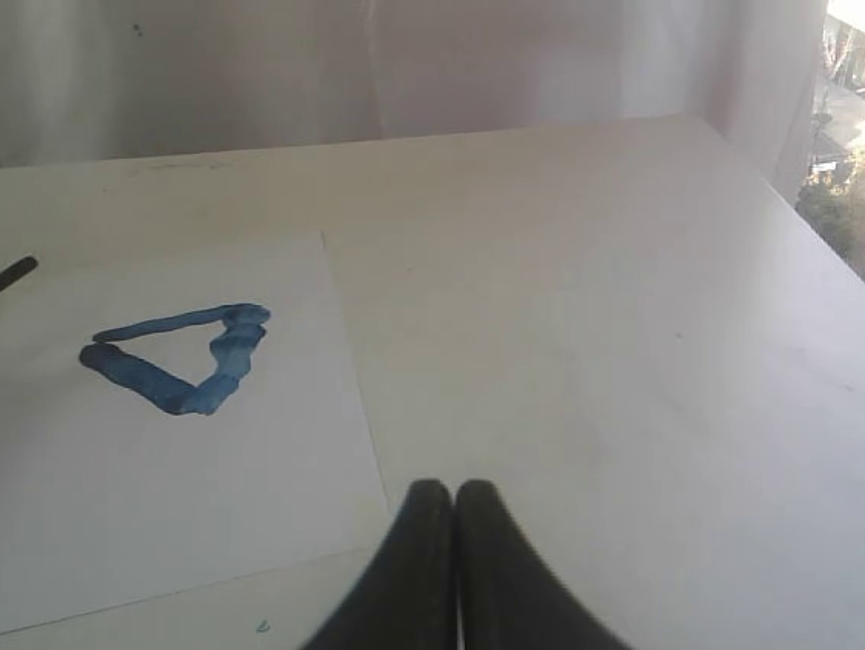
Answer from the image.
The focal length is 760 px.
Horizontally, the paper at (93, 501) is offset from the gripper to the left.
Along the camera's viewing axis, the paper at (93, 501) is 35cm out.
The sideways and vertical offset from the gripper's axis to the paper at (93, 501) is 16cm left and 12cm down.
